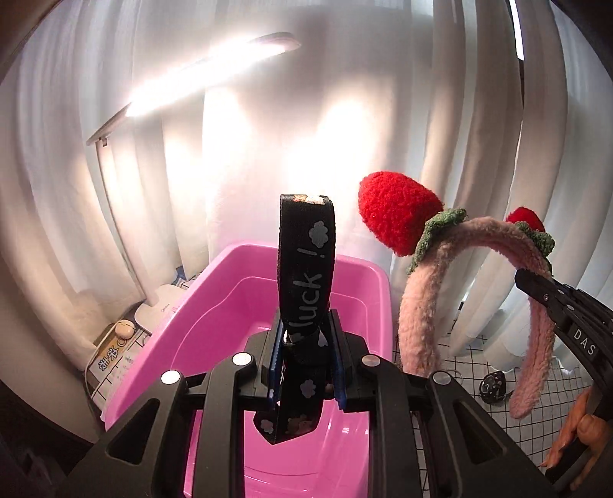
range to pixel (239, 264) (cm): 37.2
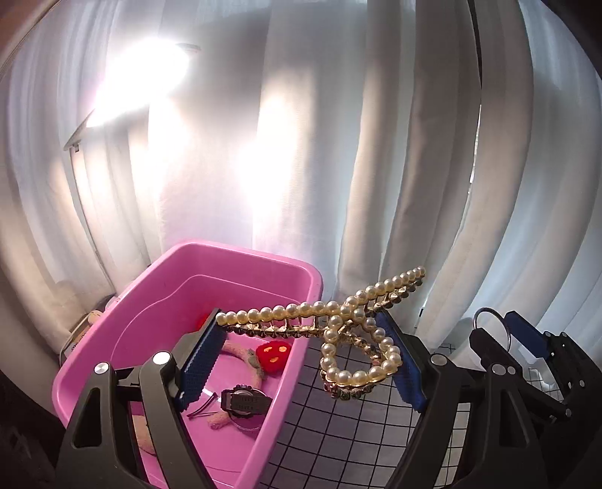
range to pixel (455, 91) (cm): 17.3
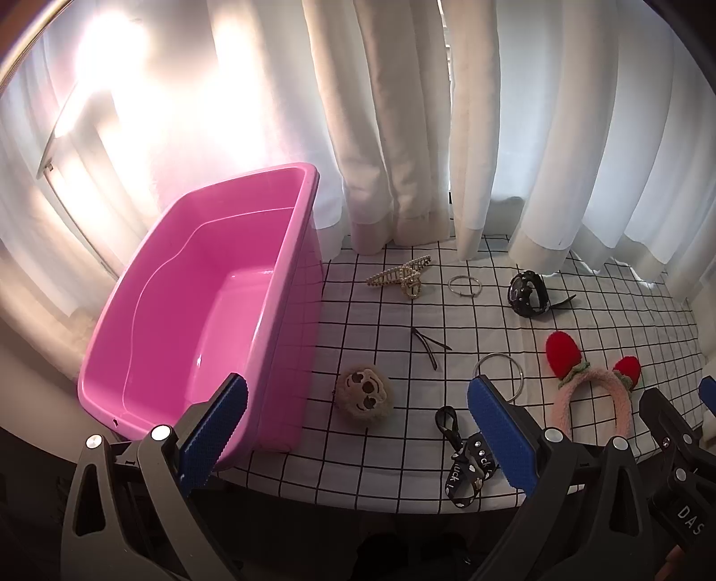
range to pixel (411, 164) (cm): 34.2
